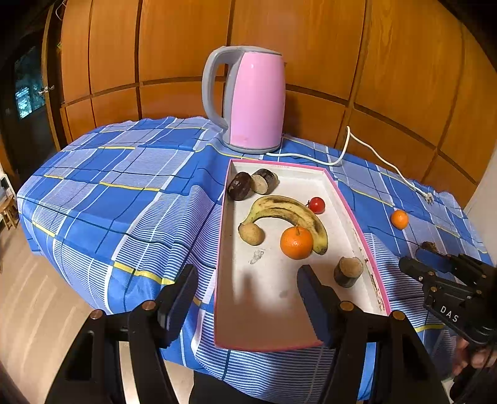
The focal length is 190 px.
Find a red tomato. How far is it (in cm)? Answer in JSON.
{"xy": [316, 204], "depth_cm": 27.9}
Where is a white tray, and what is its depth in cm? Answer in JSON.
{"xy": [259, 310], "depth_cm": 17.8}
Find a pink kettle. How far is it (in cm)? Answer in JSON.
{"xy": [251, 122], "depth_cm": 36.7}
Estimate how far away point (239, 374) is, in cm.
13.9
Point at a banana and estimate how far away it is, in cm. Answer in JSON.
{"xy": [285, 208], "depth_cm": 25.9}
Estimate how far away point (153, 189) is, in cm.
30.8
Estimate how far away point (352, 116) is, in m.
0.453
